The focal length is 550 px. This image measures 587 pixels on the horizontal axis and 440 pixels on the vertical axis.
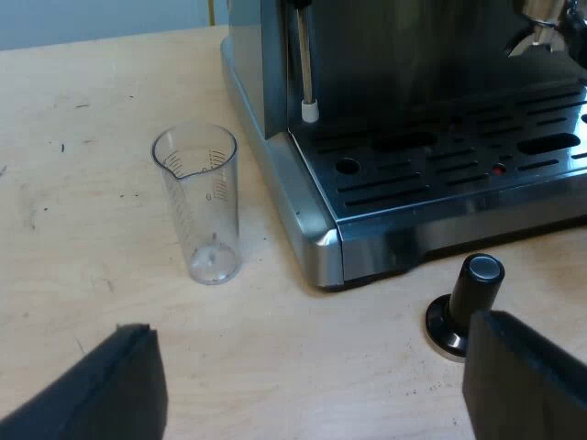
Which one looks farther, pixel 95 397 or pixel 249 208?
pixel 249 208

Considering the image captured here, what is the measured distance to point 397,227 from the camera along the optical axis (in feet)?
1.253

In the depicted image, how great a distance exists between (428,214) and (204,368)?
0.184 m

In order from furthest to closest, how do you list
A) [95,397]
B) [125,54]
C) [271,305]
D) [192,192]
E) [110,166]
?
[125,54] → [110,166] → [271,305] → [192,192] → [95,397]

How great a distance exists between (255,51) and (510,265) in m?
0.255

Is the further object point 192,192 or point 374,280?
point 374,280

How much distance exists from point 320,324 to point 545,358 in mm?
301

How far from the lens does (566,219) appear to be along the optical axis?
43.9 cm

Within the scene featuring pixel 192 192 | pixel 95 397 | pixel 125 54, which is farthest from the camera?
pixel 125 54

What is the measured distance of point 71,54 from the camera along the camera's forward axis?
0.635 metres

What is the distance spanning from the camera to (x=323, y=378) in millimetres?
360

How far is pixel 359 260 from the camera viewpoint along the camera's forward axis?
1.268 ft

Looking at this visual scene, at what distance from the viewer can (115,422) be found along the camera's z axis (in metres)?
0.092

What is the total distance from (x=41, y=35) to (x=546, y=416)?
111.1 centimetres

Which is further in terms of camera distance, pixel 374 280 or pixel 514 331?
pixel 374 280

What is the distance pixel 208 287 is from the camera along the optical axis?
1.343ft

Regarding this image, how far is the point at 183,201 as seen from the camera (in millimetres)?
340

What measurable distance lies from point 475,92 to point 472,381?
1.373 feet

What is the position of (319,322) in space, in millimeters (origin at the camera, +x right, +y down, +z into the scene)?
(13, 62, 390)

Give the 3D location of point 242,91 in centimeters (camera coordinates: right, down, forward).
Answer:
(-5.2, -12.8, 50.0)

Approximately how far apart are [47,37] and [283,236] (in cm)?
79.7

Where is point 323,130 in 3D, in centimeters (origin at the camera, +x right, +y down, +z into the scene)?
(1.8, -8.4, 45.2)

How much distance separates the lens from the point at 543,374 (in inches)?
3.46
